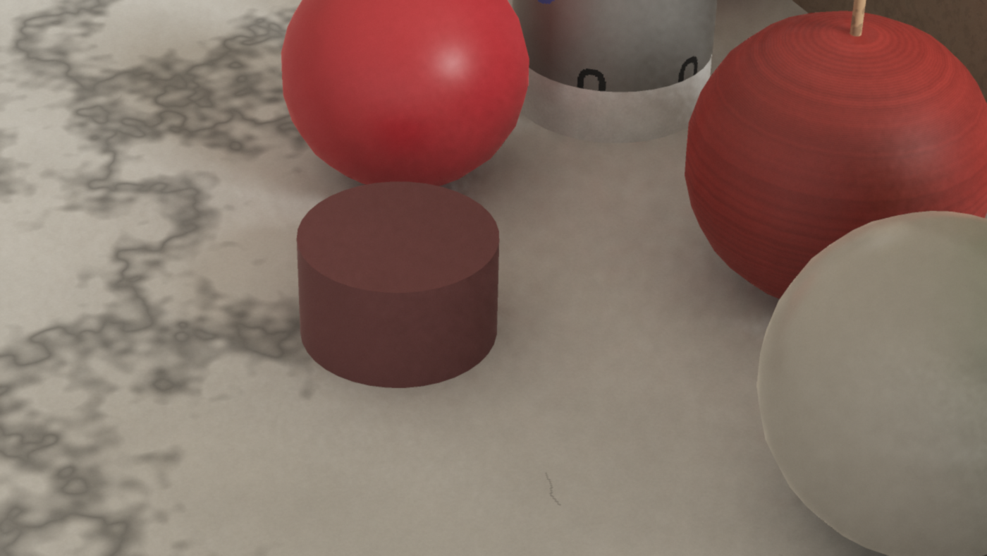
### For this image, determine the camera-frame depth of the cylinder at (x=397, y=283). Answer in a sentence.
The cylinder at (x=397, y=283) sits about 17.4 inches away.

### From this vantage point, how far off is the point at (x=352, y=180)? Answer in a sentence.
The point at (x=352, y=180) sits about 20.6 inches away.

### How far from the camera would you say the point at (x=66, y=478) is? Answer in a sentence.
Its depth is about 16.8 inches.

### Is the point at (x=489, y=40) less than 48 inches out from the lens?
Yes.

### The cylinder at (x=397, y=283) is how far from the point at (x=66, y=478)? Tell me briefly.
Roughly 3.1 inches.

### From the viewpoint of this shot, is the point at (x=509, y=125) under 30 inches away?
Yes.

